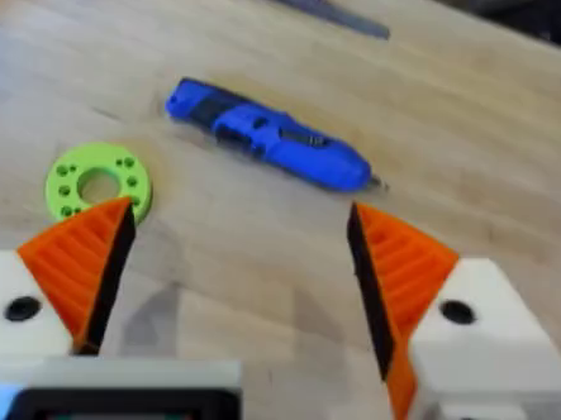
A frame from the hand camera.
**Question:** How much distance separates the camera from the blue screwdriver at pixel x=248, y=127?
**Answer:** ~43.0 centimeters

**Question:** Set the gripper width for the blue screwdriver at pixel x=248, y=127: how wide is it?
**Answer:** ~4.9 centimeters

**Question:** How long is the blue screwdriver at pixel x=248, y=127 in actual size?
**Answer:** ~23.0 centimeters

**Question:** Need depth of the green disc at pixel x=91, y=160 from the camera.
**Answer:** ~41.2 centimeters

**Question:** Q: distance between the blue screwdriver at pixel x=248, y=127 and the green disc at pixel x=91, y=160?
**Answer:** ~14.5 centimeters

